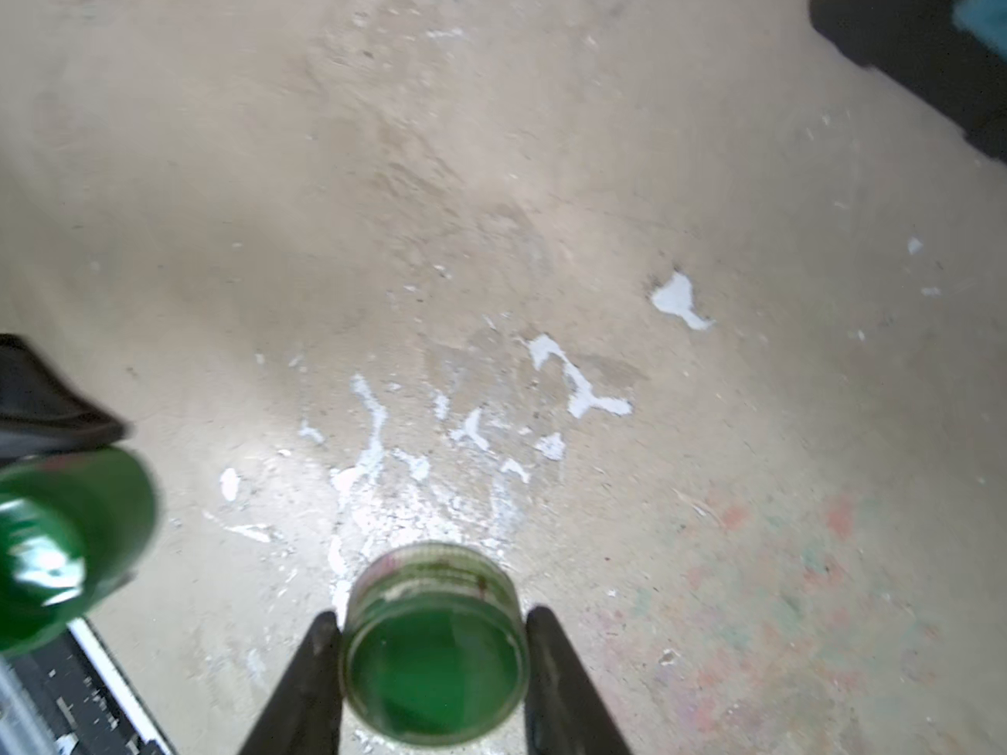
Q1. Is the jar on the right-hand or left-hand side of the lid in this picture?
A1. left

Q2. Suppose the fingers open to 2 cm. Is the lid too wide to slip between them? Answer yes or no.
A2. Yes.

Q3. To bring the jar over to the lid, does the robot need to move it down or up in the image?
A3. down

